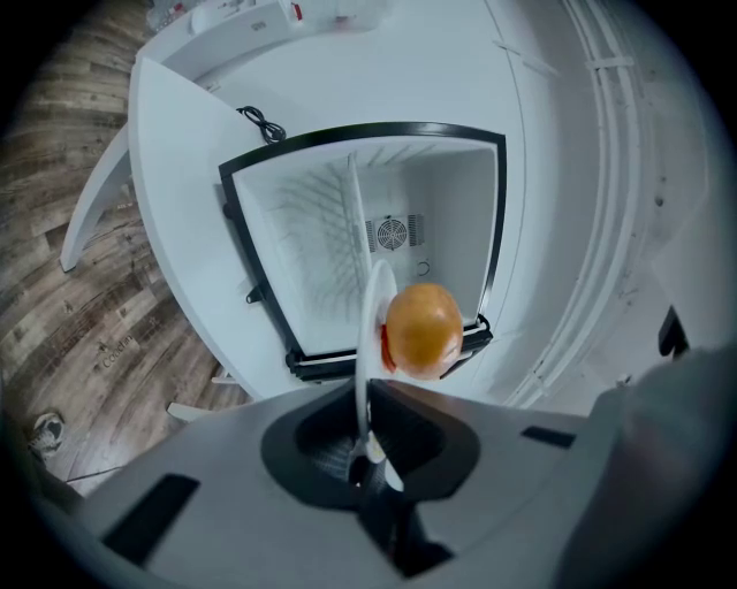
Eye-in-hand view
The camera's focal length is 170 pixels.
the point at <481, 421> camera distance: 52 millimetres.
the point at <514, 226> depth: 208 millimetres.
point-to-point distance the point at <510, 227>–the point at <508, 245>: 29 millimetres.
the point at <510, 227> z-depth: 215 millimetres.
